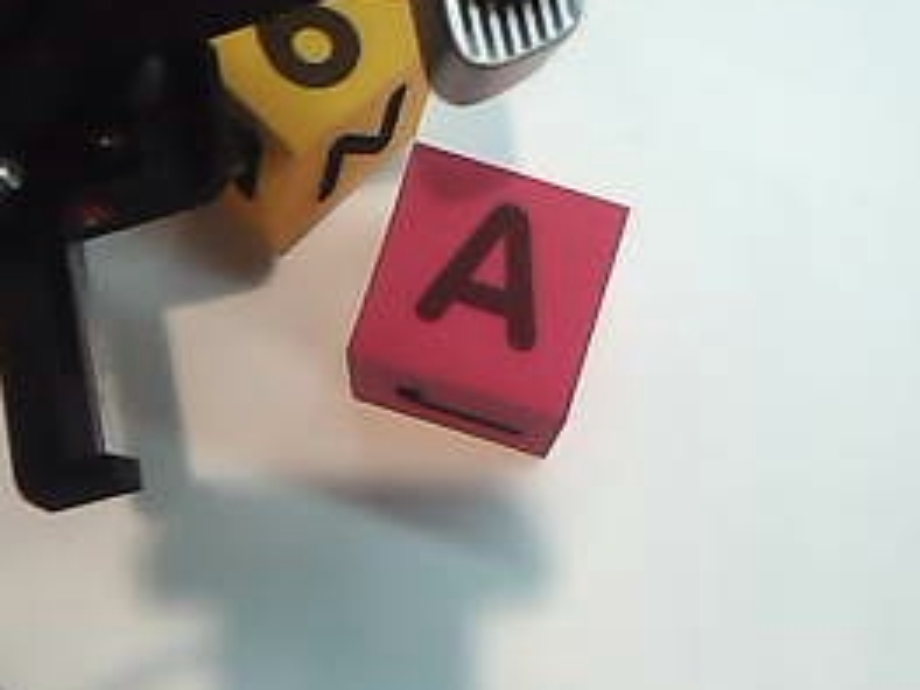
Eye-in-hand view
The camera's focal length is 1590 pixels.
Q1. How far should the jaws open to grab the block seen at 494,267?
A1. 4.8 cm

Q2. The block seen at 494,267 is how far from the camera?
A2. 34.7 cm

